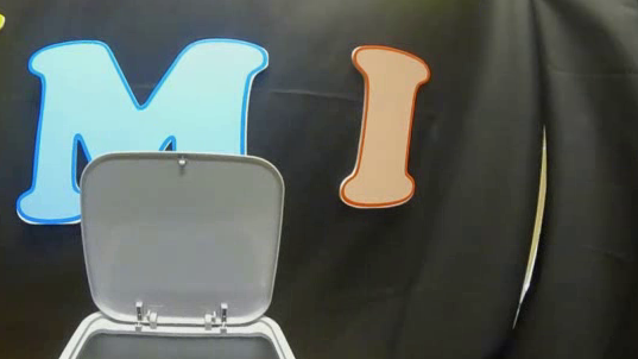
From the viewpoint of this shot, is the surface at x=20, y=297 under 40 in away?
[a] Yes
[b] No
a
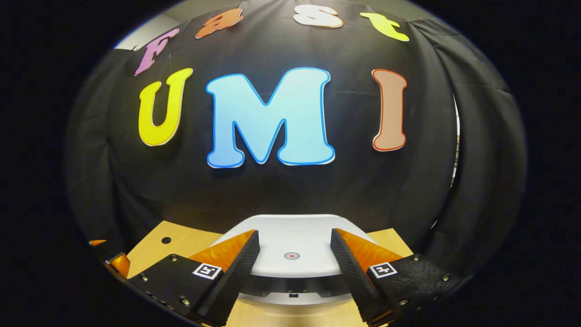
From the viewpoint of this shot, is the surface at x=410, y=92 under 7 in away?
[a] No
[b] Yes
a
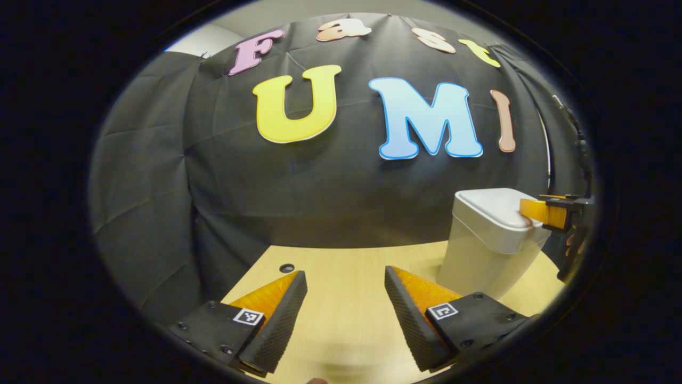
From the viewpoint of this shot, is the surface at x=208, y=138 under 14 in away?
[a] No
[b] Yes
a
